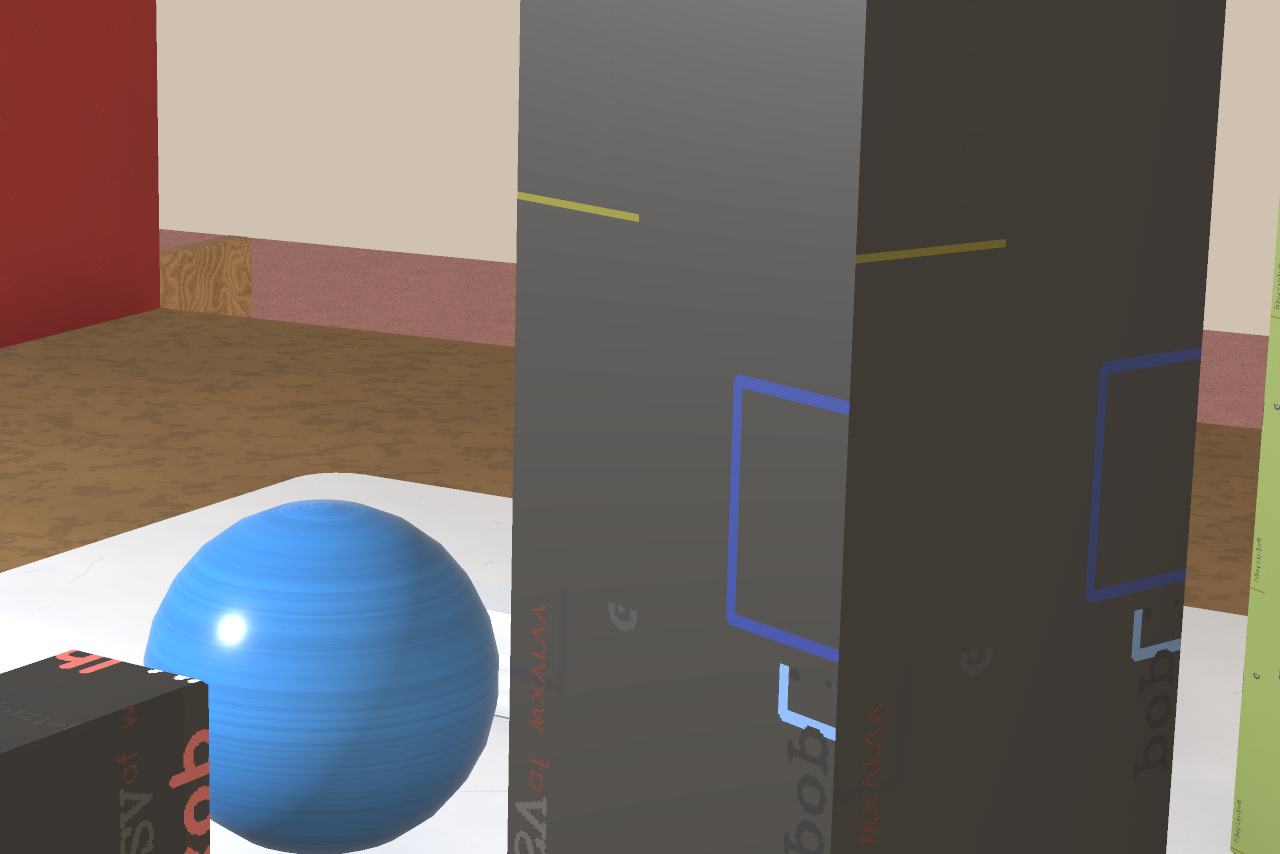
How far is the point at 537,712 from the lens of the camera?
1.266 feet

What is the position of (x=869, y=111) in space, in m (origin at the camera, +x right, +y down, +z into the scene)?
(0.027, -0.038, 0.322)

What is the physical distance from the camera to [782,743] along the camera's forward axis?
0.346 metres

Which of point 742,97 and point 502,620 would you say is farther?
point 502,620

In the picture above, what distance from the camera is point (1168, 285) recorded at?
14.32 inches

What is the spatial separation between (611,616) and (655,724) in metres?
0.016

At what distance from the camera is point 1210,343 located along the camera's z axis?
4.865 metres

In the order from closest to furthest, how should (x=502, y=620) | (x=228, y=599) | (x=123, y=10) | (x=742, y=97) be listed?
1. (x=742, y=97)
2. (x=228, y=599)
3. (x=502, y=620)
4. (x=123, y=10)

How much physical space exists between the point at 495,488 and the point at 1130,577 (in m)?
0.493

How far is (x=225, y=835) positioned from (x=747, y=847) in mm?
219

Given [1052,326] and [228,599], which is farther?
[228,599]

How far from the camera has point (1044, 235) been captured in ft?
1.135

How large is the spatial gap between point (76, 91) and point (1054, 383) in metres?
0.806

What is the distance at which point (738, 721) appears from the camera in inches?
13.85

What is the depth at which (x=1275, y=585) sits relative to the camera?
53.2 centimetres

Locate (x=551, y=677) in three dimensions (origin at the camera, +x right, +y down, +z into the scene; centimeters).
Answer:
(-1.3, 3.6, 38.2)

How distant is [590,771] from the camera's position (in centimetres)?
37.8

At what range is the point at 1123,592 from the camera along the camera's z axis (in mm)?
370

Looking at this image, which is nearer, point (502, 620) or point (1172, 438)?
point (1172, 438)

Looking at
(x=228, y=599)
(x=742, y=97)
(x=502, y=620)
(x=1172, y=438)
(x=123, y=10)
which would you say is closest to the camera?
(x=742, y=97)

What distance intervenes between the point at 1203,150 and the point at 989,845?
3.85 inches

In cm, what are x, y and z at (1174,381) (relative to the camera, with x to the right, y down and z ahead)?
(7.3, -0.6, 36.8)

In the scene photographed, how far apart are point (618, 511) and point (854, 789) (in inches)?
2.04
